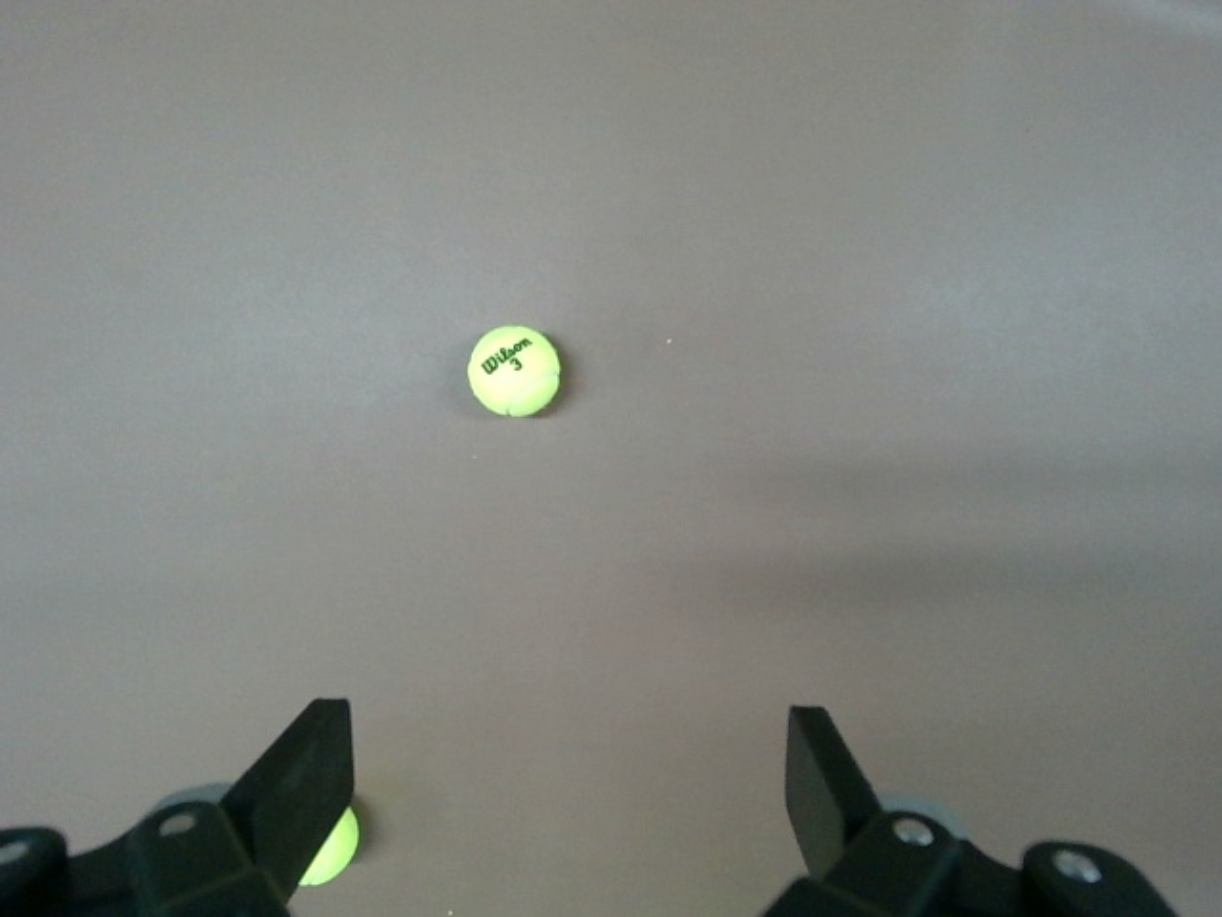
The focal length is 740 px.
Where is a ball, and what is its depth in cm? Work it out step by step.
Position in the image: (516, 363)
Opposite edges: (468, 371), (558, 371)
Span in the image = 558 − 468 = 90 px
Real span ≈ 6.6 cm
Distance from the camera = focal length × real span / span in the image = 740 × 6.6 / 90 = 54.3 cm
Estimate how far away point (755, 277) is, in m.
0.587
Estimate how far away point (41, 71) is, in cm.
57.9
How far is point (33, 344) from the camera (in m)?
0.600
